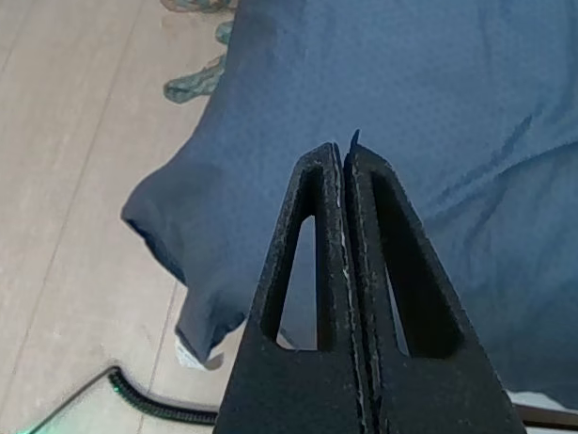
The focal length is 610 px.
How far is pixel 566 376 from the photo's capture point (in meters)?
0.504

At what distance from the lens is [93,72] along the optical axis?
1.144 meters

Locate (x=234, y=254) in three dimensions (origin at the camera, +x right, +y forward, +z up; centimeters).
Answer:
(-4.0, 44.5, -2.7)

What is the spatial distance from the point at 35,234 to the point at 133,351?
264 mm

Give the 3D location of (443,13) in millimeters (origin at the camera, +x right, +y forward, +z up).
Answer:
(112, 439, 148)

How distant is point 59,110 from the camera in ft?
3.656

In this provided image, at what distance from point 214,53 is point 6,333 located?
629 millimetres

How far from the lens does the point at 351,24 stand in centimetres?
43.2

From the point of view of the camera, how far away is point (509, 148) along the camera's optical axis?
1.369ft

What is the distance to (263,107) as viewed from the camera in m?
0.416

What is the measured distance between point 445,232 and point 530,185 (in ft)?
0.229

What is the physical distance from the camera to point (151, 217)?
529mm

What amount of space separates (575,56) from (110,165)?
33.06 inches

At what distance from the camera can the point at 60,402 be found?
957 millimetres

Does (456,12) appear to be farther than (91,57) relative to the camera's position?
No

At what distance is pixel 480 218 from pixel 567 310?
98mm

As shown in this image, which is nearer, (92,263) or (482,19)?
(482,19)

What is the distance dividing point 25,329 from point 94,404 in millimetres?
166

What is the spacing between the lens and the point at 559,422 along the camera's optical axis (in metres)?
0.697

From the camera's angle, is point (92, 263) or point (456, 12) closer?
point (456, 12)

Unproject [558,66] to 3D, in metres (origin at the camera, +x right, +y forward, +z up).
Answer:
(0.195, 0.437, 0.109)
